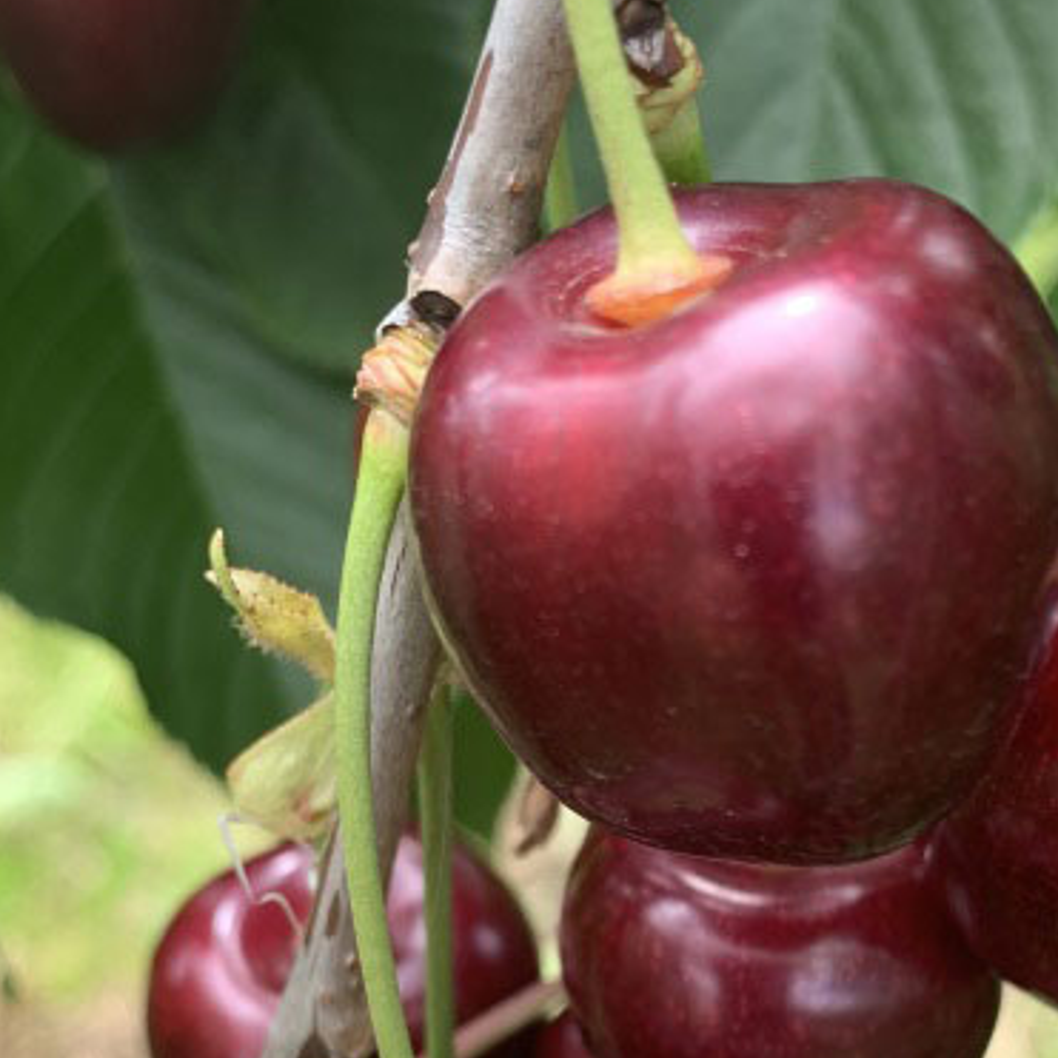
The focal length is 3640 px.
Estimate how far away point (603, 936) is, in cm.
20.3
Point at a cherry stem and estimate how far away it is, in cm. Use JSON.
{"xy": [369, 859], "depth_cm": 17.4}
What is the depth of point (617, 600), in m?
0.156
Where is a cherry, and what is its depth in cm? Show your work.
Pixel: (754, 520)
Opposite edges: (537, 771), (999, 246)
Size in the image = sqrt((999 - 537)^2 + (771 - 246)^2) = 699 px
True size: about 3.0 cm
Distance from the camera = focal length * true size / size in the image = 3640 * 3.0 / 699 = 15.6 cm
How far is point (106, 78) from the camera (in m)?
0.259
